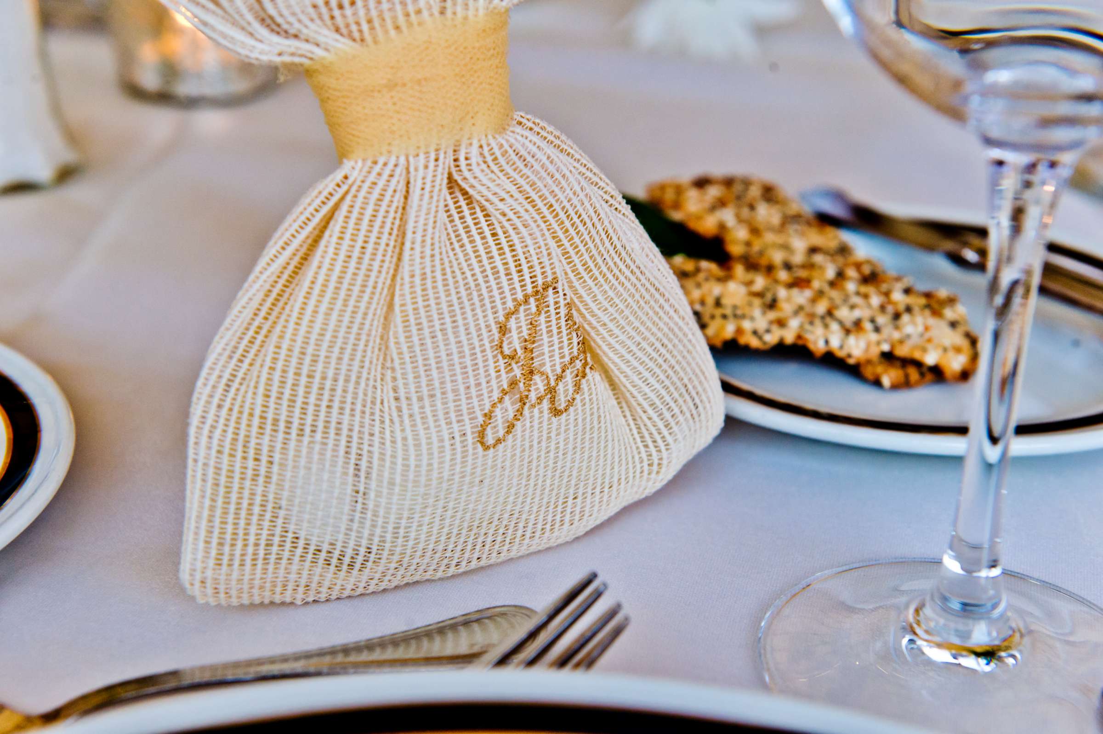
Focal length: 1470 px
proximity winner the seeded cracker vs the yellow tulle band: the yellow tulle band
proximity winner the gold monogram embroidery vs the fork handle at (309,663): the fork handle
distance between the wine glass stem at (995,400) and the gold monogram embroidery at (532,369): 9.3 centimeters
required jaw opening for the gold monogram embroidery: 1.9 centimeters
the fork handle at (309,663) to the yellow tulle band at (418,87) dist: 11.3 centimeters
